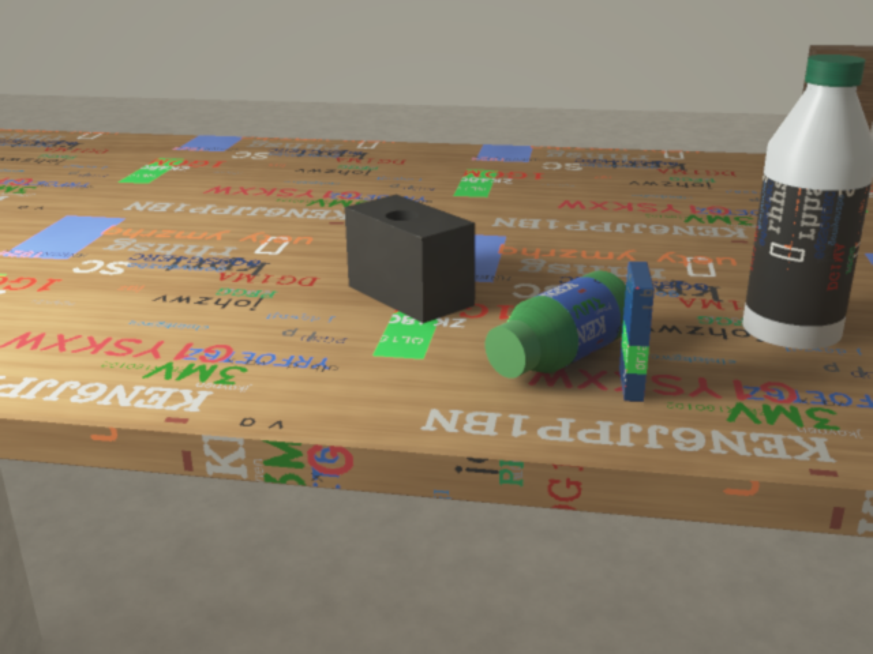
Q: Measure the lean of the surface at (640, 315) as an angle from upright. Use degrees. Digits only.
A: 0
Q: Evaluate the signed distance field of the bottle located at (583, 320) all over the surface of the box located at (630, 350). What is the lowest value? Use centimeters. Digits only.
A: 1
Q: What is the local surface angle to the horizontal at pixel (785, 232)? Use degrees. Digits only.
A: 90
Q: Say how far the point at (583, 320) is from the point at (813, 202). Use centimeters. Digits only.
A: 15
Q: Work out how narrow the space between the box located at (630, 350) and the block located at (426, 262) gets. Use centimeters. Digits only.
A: 12
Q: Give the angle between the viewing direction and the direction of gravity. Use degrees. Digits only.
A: 65
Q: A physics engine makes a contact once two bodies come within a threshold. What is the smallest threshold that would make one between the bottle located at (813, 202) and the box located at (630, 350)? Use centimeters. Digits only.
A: 9
